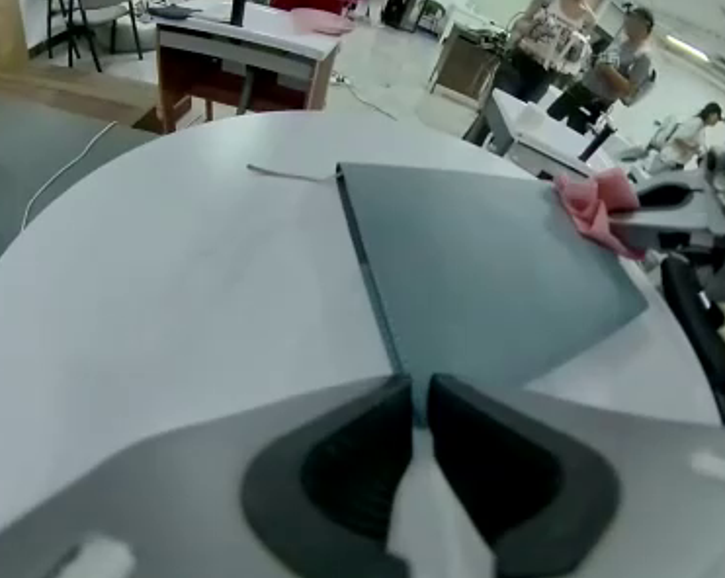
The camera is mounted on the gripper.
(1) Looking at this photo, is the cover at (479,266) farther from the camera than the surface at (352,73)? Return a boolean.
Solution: False
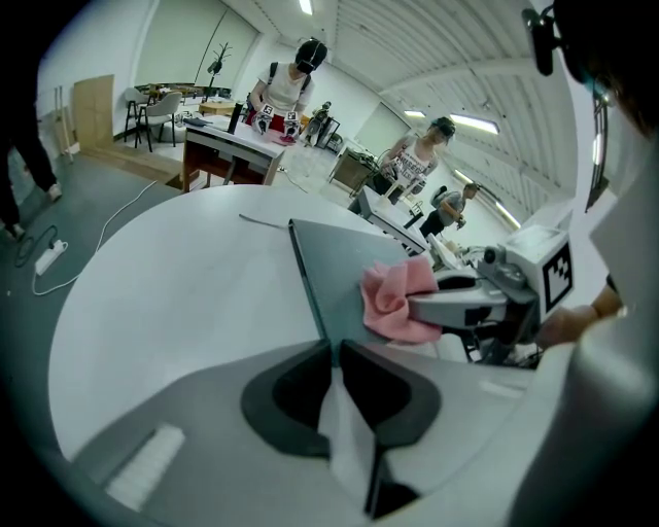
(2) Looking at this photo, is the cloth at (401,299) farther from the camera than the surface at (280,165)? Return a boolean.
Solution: False
